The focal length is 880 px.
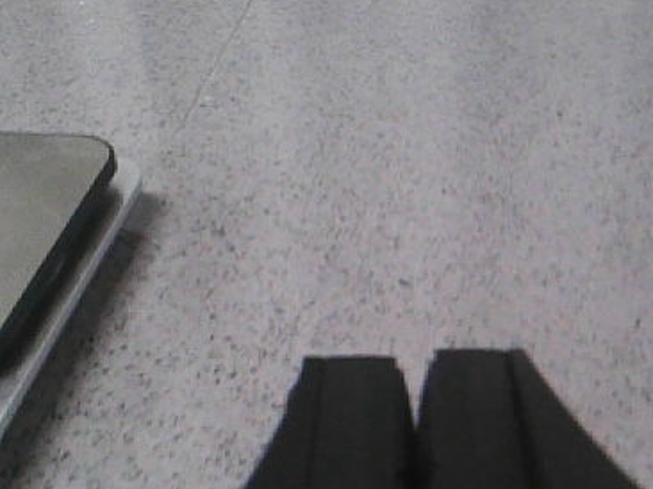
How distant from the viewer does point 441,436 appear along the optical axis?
0.095 meters

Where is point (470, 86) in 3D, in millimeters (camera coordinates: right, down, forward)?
(81, -90, 490)

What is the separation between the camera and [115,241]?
14.98 inches

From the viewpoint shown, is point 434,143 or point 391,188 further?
point 434,143

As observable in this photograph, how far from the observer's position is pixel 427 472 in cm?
9.1

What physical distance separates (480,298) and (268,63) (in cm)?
24.4

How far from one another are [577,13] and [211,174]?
29.8 cm

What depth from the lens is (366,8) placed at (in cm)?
59.2

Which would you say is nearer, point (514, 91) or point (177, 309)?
point (177, 309)

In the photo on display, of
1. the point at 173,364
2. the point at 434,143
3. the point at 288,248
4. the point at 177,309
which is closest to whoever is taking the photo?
the point at 173,364

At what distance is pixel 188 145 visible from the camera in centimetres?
44.6

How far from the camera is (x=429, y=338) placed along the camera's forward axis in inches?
12.68

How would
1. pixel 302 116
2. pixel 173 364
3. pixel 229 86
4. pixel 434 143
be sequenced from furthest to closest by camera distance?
pixel 229 86
pixel 302 116
pixel 434 143
pixel 173 364

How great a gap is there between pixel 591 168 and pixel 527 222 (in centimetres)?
5.9

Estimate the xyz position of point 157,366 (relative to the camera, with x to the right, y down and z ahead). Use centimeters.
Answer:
(-5.9, 4.2, 31.8)

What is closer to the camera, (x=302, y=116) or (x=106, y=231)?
(x=106, y=231)

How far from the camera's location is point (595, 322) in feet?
1.065

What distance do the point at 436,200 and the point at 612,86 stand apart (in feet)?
0.520

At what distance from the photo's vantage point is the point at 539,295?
1.110 feet

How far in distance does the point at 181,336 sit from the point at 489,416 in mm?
243

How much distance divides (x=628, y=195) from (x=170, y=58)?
0.287 meters

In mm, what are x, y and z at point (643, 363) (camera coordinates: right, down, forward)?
(111, 42, 306)

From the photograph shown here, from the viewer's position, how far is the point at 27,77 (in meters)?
0.517
